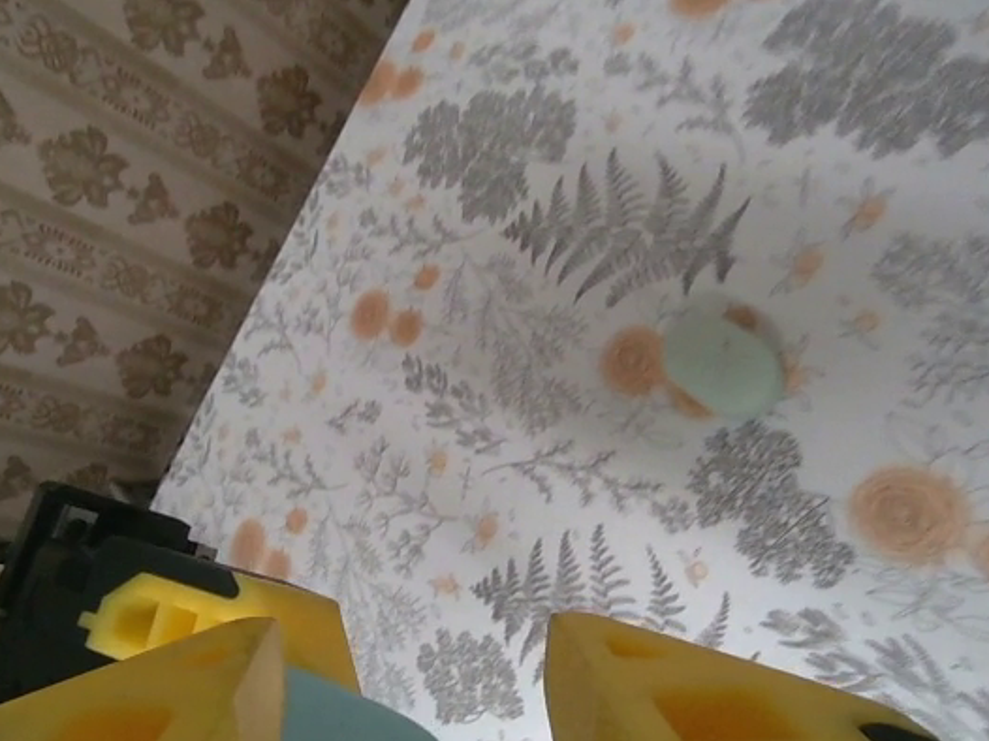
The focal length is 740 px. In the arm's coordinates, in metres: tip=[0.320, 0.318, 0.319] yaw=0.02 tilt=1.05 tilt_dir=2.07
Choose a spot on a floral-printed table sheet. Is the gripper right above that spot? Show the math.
Floral-printed table sheet: at (623, 123)
Spot straight below the gripper: (854, 681)
Offset right in the picture: about -0.050 m
Offset up in the picture: about 0.325 m
Picture right, in the arm's axes = (cos(yaw), sin(yaw)) = (cos(0.02), sin(0.02)) = (1.000, 0.020)
Picture up, in the arm's axes = (-sin(yaw), cos(yaw)) = (-0.020, 1.000)
Move = offset right * picture right + offset up * picture up = -0.050 * (1.000, 0.020) + 0.325 * (-0.020, 1.000) = (-0.057, 0.324) m
Target = tip + move = (0.320, 0.318) + (-0.057, 0.324) = (0.263, 0.642) m
Length of the move = sqrt((-0.057)^2 + 0.324^2) = 0.329 m
Lined up (within 0.02 m)? 0.329 >= 0.02, so no
